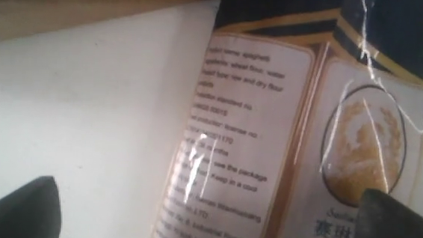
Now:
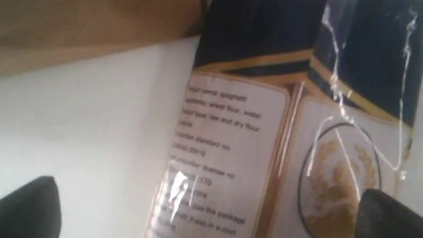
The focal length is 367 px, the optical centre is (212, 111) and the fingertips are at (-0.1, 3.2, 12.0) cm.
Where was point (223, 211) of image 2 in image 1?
[244, 168]
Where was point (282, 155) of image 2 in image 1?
[305, 115]
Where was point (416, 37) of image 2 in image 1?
out of view
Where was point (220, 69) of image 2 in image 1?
[242, 29]
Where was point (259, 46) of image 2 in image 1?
[284, 5]
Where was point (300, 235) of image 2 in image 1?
[322, 194]
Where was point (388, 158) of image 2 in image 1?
[414, 121]
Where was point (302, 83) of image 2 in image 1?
[327, 43]
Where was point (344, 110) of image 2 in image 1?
[372, 72]
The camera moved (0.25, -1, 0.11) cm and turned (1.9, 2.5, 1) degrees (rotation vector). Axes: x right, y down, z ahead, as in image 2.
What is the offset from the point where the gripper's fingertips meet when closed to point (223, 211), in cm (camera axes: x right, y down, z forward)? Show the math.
Same point in image 1: (244, 168)
Lens distortion: small
With the camera's turn undone = (244, 168) rotated by (-1.9, -2.5, -1) degrees = (229, 180)
Disparity in y = 180 - 211 = -31 px
Pixels from centre = 180 - 111 = 69 px
Depth = (focal length * move down - pixels from centre * move ahead) / disparity = (367 * (-1) - 69 * 0.11) / (-31) = (-367 - 7.59) / (-31) = -374.59 / (-31) = 12.1 cm
Right of the camera = (x - centre x) * depth / focal length = (223 - 212) * 12.1 / 367 = 0.4 cm
Down from the camera = (y - centre y) * depth / focal length = (211 - 111) * 12.1 / 367 = 3.3 cm
Offset = (right, down, depth) - fingertips = (0.4, 3.3, 12.1) - (-0.1, 3.2, 12.0) = (0.5, 0.1, 0.1) cm
Between the fingers? yes
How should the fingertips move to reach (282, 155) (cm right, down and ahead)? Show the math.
Same point in image 1: (305, 115)
Lens distortion: small
With the camera's turn undone = (305, 115) rotated by (-1.9, -2.5, -1) degrees = (288, 126)
Disparity in y = 126 - 155 = -29 px
Pixels from centre = 126 - 111 = 15 px
Depth = (focal length * move down - pixels from centre * move ahead) / disparity = (367 * (-1) - 15 * 0.11) / (-29) = (-367 - 1.65) / (-29) = -368.65 / (-29) = 12.7 cm
Right of the camera = (x - centre x) * depth / focal length = (282 - 212) * 12.7 / 367 = 2.4 cm
Down from the camera = (y - centre y) * depth / focal length = (155 - 111) * 12.7 / 367 = 1.5 cm
Offset = (right, down, depth) - fingertips = (2.4, 1.5, 12.7) - (-0.1, 3.2, 12.0) = (2.5, -1.7, 0.7) cm
Between the fingers? maybe
